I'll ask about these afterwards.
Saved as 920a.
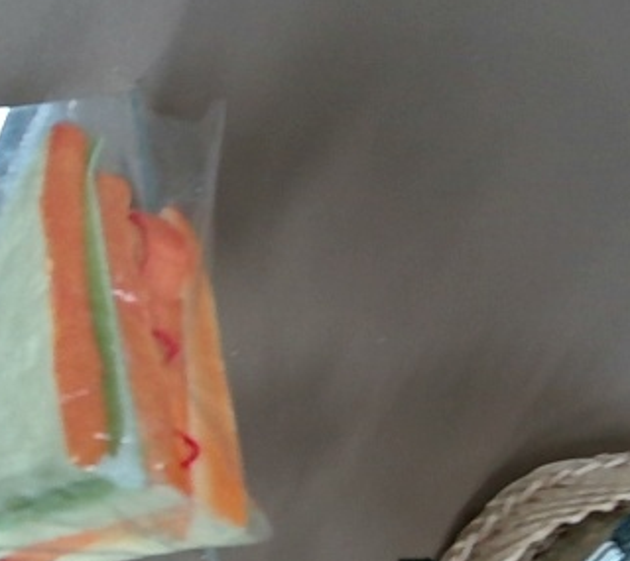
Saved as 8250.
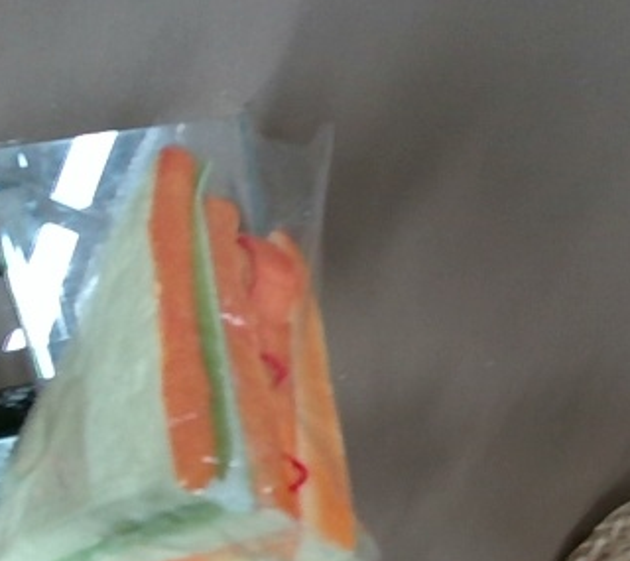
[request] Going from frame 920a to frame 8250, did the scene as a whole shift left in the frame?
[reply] no
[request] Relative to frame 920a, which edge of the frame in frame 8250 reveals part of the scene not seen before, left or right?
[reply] left
